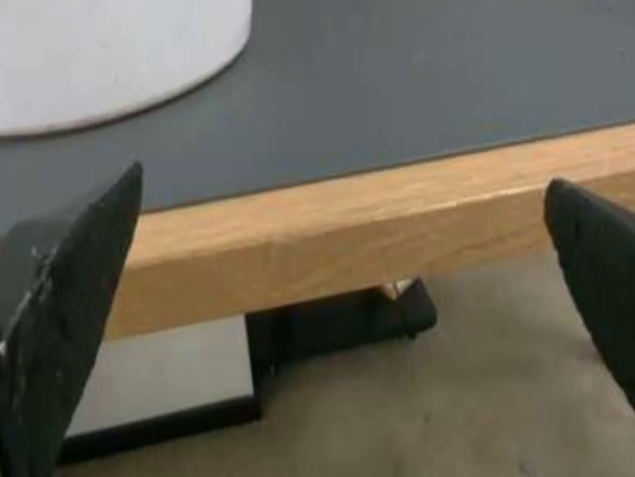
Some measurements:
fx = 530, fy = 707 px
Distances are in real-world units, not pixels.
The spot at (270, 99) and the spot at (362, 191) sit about 7.8 centimetres from each other.
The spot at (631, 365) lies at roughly 9.7 centimetres from the camera.
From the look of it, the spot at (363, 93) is 24.5 centimetres from the camera.
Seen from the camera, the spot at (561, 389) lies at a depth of 111.4 centimetres.
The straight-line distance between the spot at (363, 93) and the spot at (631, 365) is 16.7 centimetres.
